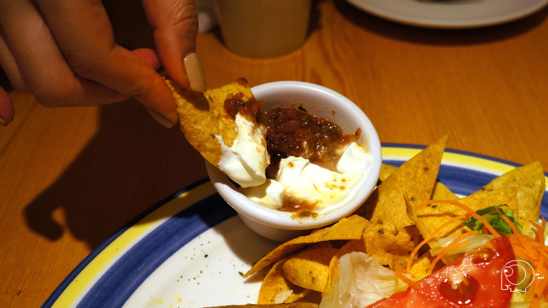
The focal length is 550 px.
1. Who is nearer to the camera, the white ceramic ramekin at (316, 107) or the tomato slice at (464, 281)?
the tomato slice
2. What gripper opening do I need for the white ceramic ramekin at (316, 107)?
about 2.6 inches
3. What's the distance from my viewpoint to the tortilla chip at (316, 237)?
about 8.2 inches
